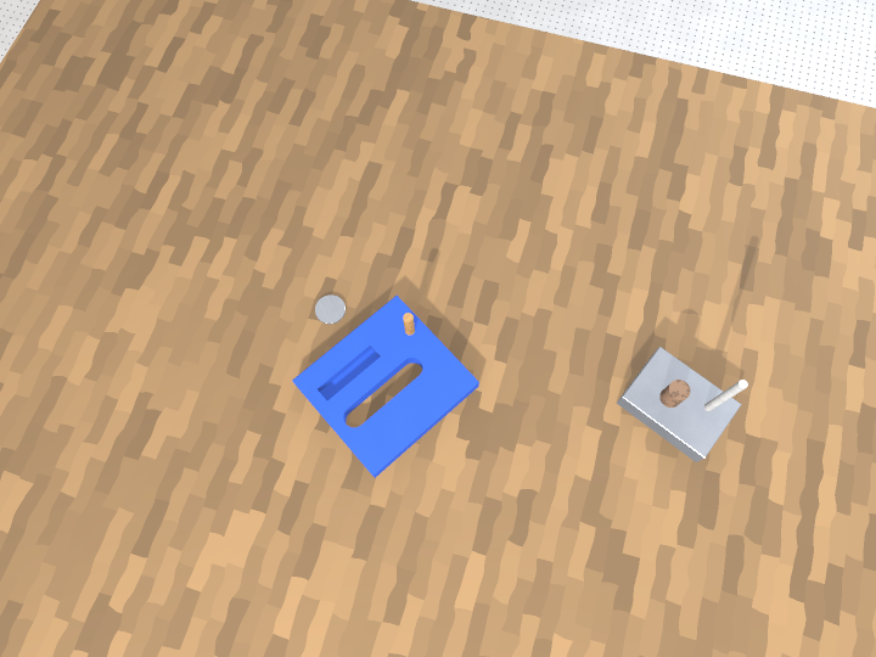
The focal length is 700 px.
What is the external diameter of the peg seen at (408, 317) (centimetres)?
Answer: 0.7
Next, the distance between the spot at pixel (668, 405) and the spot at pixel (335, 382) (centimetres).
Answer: 21.7
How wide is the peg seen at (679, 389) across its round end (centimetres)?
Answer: 1.3
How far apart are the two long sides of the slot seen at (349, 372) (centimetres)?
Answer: 1.1
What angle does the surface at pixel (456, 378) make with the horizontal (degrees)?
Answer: 0
